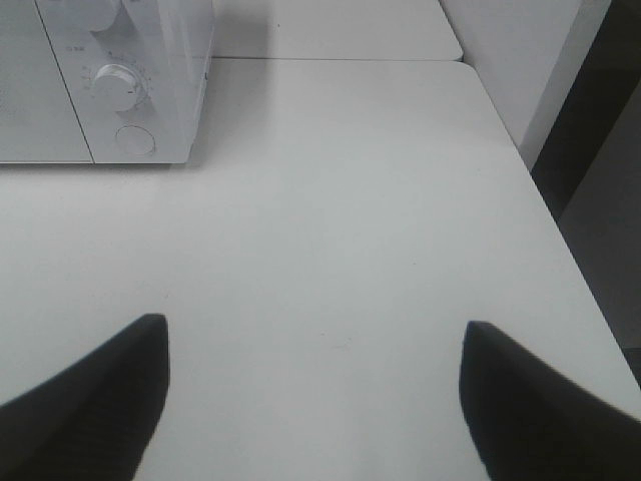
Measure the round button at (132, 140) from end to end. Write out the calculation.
Physical size: about 3.5 cm
Edge pixels: (116, 140), (154, 140)
Size in the image = 154 - 116 = 38 px
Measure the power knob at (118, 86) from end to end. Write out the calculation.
Physical size: about 3.9 cm
Edge pixels: (101, 104), (133, 71)
Size in the image = sqrt((133 - 101)^2 + (104 - 71)^2) = 46 px
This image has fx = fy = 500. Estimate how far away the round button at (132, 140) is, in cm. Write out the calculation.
Depth = focal length * physical size / size in the image = 500 * 3.5 / 38 = 46.1 cm
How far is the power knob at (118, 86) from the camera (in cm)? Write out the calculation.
Depth = focal length * physical size / size in the image = 500 * 3.9 / 46 = 42.4 cm
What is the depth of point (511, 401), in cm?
9.9
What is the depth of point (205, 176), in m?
0.509
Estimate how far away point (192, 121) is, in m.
0.517
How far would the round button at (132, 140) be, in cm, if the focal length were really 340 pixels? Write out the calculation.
Depth = focal length * physical size / size in the image = 340 * 3.5 / 38 = 31.3 cm
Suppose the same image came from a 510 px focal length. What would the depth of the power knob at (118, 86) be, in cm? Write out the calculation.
Depth = focal length * physical size / size in the image = 510 * 3.9 / 46 = 43.2 cm
